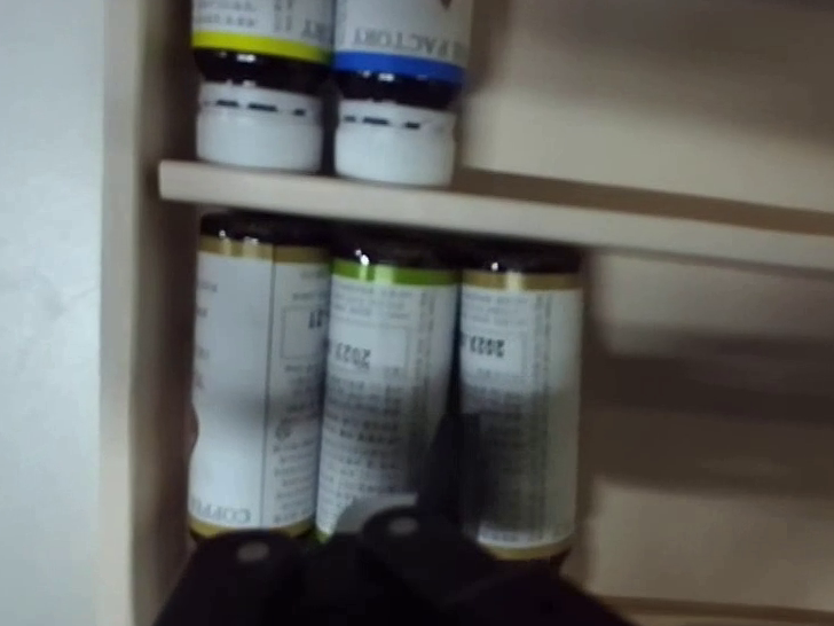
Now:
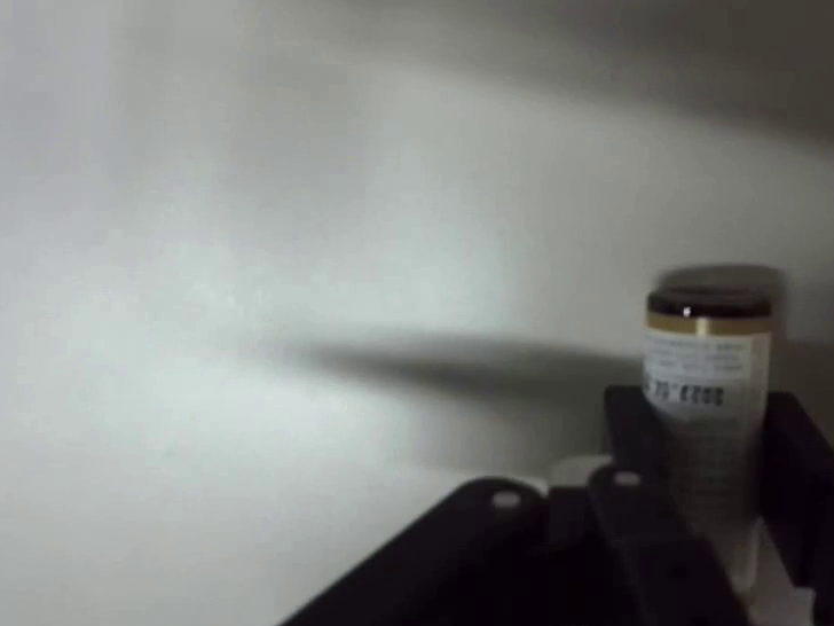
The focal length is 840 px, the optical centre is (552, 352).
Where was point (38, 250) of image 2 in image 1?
out of view
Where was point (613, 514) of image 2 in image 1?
on the gripper
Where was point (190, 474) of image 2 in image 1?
out of view
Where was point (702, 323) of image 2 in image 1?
moved
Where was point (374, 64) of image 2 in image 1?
out of view
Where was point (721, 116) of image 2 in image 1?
out of view
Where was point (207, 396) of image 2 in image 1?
out of view
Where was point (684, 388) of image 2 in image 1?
moved
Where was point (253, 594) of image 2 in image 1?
out of view
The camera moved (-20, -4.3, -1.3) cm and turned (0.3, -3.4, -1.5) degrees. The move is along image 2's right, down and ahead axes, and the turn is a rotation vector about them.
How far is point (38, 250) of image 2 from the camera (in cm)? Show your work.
In image 1: out of view, so can't triangulate
Depth by eye ≈ 16.4 cm
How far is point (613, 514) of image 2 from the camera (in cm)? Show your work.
In image 1: it moves with the camera, so can't triangulate
Depth by eye ≈ 11.8 cm
